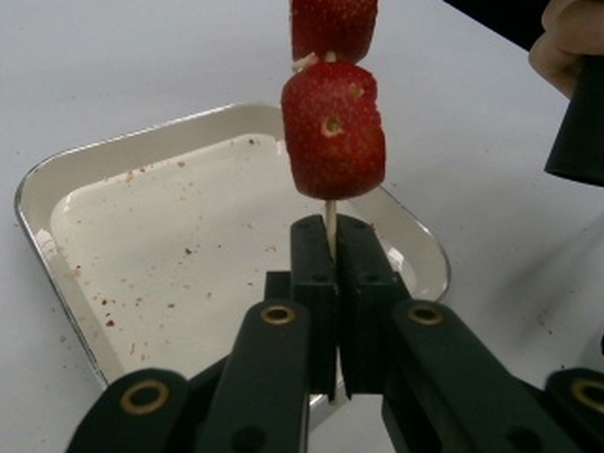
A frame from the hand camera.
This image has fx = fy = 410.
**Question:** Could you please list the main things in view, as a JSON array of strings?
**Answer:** ["red fruit pieces", "skewer", "tray", "crumbs", "black gripper", "hand", "white surface"]

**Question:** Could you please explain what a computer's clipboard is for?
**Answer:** It temporarily holds copied or cut content so that it can be pasted elsewhere.

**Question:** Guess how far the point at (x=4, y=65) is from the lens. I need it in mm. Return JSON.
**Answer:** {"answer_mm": 239}

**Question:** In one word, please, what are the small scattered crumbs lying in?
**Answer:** Tray

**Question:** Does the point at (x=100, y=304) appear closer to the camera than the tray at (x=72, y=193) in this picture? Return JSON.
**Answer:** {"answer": true}

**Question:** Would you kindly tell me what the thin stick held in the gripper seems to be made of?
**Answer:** Light-coloured wood

